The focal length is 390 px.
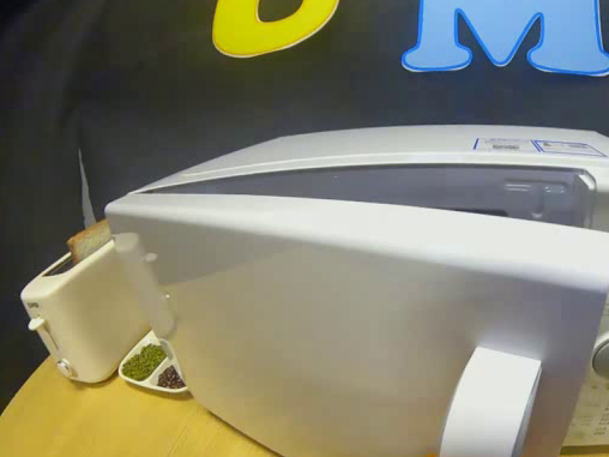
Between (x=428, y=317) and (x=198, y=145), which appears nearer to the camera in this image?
(x=428, y=317)

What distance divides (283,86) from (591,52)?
0.516 m

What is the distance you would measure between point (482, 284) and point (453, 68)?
589mm

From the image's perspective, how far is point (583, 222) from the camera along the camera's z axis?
5.54 inches

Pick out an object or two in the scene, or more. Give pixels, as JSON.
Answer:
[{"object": "cream toaster", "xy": [79, 313]}]

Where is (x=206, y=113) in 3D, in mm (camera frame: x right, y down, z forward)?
(-221, -268, 763)

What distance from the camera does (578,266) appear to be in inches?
3.06

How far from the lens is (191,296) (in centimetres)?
21.5

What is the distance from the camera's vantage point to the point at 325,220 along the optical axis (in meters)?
0.131

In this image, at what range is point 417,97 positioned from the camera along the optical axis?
60.1cm

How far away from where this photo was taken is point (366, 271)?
0.387 ft

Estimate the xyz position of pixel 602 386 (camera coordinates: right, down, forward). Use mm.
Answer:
(173, 107, 165)

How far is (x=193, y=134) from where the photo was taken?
0.787m

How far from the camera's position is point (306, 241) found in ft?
0.432

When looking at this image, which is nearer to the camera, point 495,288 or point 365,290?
point 495,288

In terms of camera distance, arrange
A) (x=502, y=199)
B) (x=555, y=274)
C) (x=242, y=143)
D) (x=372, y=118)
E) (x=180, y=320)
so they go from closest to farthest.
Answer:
(x=555, y=274) → (x=502, y=199) → (x=180, y=320) → (x=372, y=118) → (x=242, y=143)

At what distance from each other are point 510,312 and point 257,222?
0.318 ft

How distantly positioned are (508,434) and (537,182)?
13.0cm
